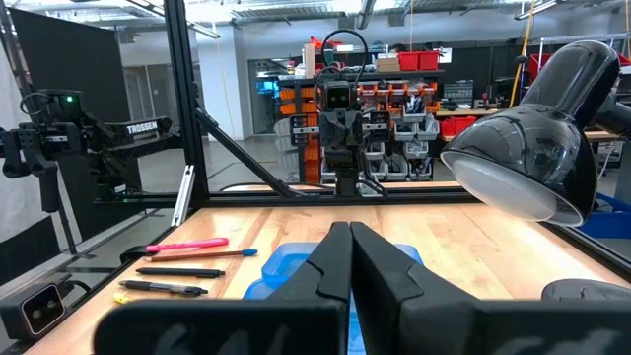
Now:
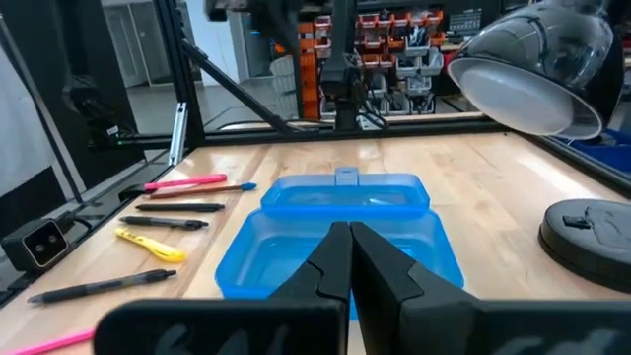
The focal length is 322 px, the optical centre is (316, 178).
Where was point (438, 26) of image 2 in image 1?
[433, 95]
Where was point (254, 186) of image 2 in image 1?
[255, 253]
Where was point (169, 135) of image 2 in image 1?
[174, 195]
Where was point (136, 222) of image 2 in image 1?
[135, 287]
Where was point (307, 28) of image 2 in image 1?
[310, 93]
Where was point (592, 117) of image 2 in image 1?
[573, 208]
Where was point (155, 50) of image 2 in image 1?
[166, 107]
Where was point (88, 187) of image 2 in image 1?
[84, 238]
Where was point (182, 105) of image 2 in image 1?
[190, 167]
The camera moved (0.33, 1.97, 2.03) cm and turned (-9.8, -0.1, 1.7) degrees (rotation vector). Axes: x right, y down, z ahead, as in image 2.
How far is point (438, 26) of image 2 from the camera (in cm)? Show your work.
Same point in image 1: (433, 95)
Lens distortion: small
Corrected for the turn = (433, 95) rotated by (9.8, 0.1, -1.7) degrees = (438, 29)
Parallax in y = 29 − 26 = 3 px, too small to triangulate
Depth ≈ 201.3 cm
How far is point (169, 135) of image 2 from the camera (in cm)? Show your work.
Same point in image 1: (174, 195)
Lens distortion: small
Corrected for the turn = (174, 195) rotated by (9.8, 0.1, -1.7) degrees = (174, 144)
Parallax in y = 144 − 135 = 9 px, too small to triangulate
Depth ≈ 81.8 cm
